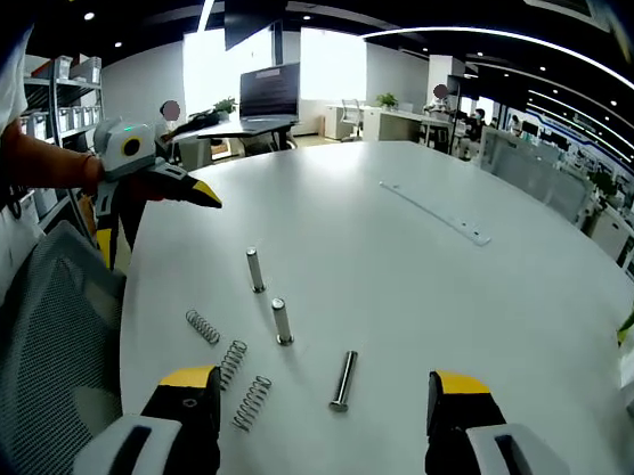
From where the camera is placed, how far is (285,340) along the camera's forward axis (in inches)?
8.73

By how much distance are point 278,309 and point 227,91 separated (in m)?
4.337

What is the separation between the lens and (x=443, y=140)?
3546mm

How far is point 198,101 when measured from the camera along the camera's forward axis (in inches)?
127.08

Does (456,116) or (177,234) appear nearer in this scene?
(177,234)

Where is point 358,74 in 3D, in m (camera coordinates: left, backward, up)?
(-0.850, -4.172, 3.428)

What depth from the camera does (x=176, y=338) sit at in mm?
219

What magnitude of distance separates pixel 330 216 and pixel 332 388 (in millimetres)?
303

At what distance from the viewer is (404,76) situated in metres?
4.503

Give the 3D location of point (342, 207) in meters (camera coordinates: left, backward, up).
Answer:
(-0.050, -0.466, 0.058)

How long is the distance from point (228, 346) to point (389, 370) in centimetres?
16.2

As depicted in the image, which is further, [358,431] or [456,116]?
[456,116]

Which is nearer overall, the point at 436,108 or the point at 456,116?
the point at 456,116

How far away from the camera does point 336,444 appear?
0.139 metres

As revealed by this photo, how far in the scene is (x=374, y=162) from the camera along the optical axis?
74.5cm

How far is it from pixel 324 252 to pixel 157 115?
4.251 meters

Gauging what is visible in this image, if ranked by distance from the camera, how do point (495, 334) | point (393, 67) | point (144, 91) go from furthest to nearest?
point (393, 67) → point (144, 91) → point (495, 334)

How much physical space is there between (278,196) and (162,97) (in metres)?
4.067

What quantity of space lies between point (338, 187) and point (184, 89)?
159.71 inches

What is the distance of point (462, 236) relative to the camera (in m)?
0.391

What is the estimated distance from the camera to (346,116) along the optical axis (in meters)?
4.044

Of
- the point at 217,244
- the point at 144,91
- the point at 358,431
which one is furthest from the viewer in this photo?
the point at 144,91

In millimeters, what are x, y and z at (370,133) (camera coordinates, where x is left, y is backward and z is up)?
(-876, -3727, 1749)
